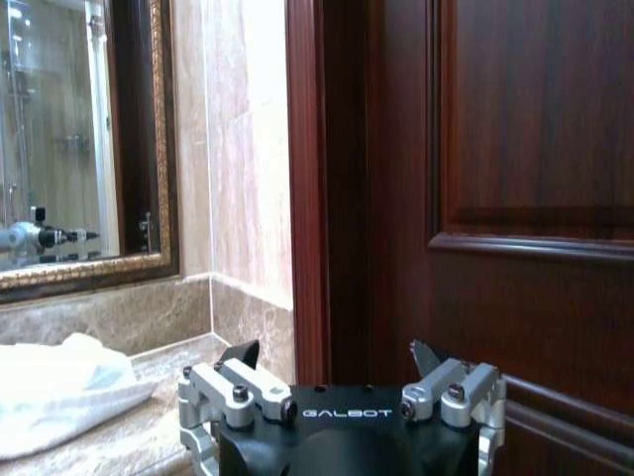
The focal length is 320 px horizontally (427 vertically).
| the counter at x=118, y=436 depth estimate | 19 in |
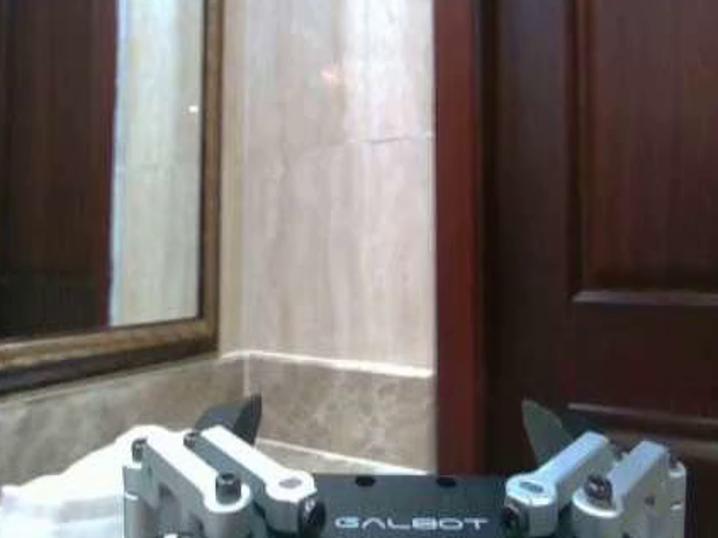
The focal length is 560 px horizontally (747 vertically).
| the point at x=44, y=243 depth estimate | 57 in |
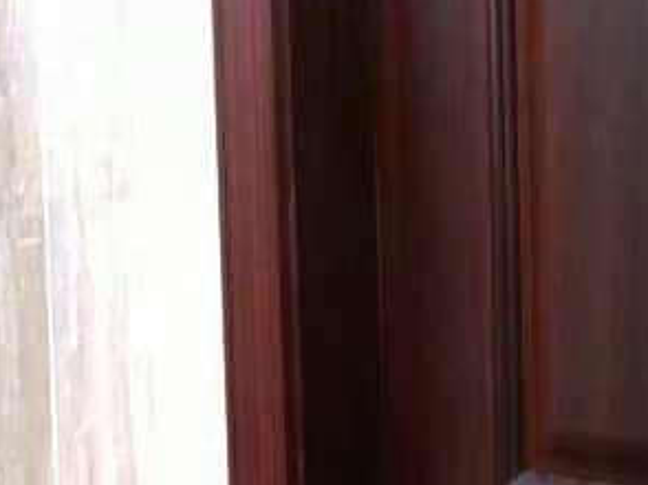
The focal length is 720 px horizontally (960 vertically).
| the point at x=58, y=111 depth estimate | 35 in |
